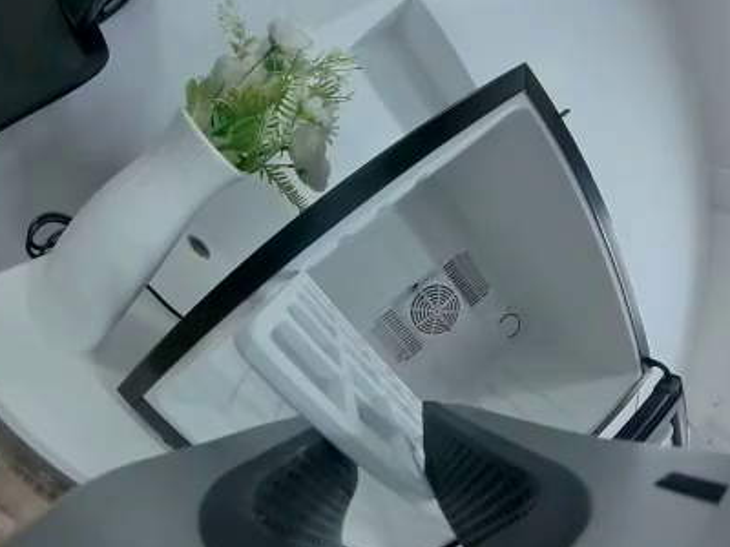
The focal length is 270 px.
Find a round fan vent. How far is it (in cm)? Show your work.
Position in the image: (438, 305)
Endpoints: (435, 285), (435, 332)
Size in the image = 332 − 285 = 47 px
Physical size ≈ 7.7 cm
Distance = focal length × physical size ÷ size in the image = 270 × 7.7 ÷ 47 = 44.2 cm
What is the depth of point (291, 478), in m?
0.07
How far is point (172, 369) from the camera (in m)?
0.17
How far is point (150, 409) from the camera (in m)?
0.18
